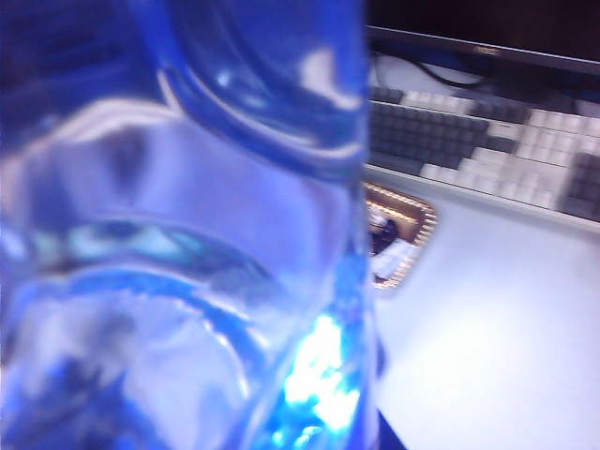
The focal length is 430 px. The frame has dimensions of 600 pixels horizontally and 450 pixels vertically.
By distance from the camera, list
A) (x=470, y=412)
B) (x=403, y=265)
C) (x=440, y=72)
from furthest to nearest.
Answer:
1. (x=440, y=72)
2. (x=403, y=265)
3. (x=470, y=412)

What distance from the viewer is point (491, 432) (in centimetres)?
42.6

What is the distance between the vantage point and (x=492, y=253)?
0.52 meters

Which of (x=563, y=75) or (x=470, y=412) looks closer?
(x=470, y=412)

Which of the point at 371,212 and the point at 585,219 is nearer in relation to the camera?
the point at 585,219

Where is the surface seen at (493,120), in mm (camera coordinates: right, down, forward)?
(246, -135, 560)

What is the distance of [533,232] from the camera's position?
519 mm

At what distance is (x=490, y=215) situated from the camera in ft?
1.80

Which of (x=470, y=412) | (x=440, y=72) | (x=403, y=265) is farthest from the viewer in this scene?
(x=440, y=72)

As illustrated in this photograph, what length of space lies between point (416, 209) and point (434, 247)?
0.06 metres

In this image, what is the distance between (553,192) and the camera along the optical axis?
1.635ft

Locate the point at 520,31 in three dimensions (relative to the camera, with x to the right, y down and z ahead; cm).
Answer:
(21.3, -19.0, 42.3)

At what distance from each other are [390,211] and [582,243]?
0.23 m

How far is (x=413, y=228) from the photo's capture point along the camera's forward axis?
560 mm

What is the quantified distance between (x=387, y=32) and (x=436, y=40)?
2.63 inches

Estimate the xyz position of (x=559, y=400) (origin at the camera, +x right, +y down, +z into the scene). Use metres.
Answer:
(0.251, 0.175, 0.422)

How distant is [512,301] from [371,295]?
161 millimetres

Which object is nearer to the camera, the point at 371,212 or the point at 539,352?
the point at 539,352

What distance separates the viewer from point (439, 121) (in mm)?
592

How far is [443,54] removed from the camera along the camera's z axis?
68.5 cm

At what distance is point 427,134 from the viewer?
59.2cm

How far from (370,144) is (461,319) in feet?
0.91

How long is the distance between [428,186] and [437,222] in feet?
0.17
